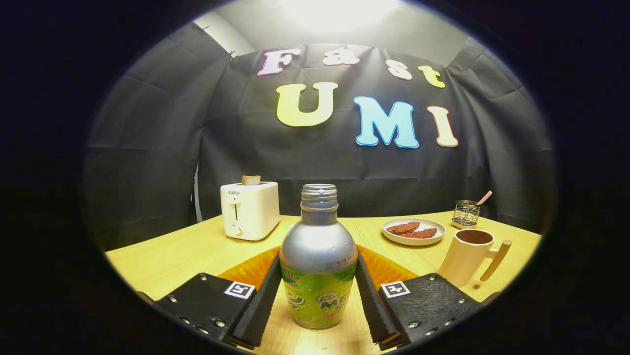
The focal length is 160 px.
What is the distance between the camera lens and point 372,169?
67.0 cm

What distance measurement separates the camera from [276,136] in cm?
68.3

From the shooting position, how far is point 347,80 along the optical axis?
0.683 metres

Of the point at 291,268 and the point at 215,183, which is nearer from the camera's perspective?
the point at 291,268

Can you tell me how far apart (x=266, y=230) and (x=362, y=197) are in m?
0.431

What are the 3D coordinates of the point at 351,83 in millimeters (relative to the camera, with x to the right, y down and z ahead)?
(166, -602, 681)

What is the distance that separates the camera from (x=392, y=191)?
0.670 meters

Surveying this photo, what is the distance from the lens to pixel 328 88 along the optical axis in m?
0.679

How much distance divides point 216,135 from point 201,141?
0.122 meters

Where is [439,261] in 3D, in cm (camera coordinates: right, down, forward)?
(24.3, 18.2, 22.2)

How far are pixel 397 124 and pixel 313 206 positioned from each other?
30.01 inches

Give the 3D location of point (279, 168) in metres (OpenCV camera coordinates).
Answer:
(-0.176, -0.075, 0.689)

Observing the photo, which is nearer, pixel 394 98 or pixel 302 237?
pixel 302 237

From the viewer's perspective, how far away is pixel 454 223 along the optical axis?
40.3cm

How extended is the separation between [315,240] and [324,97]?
0.774 meters

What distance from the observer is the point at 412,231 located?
41.3 centimetres

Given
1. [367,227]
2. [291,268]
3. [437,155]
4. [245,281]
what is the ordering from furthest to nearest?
[437,155] > [367,227] > [291,268] > [245,281]

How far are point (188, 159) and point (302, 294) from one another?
91.8 cm

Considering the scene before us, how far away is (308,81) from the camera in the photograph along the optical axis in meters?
0.691

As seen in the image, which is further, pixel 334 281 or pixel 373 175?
pixel 373 175

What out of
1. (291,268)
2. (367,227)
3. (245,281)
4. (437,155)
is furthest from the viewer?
(437,155)

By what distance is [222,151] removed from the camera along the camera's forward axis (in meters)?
0.710

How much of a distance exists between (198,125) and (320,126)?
28.01 inches
